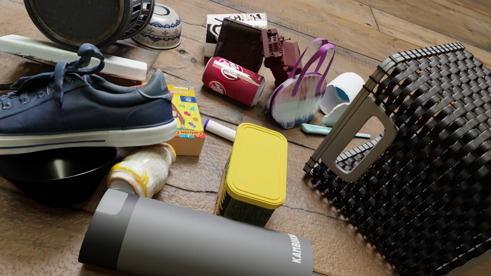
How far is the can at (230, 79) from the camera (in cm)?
68.0
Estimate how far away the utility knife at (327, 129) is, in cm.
71.2
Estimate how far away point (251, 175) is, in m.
0.442
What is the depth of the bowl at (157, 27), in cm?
75.5
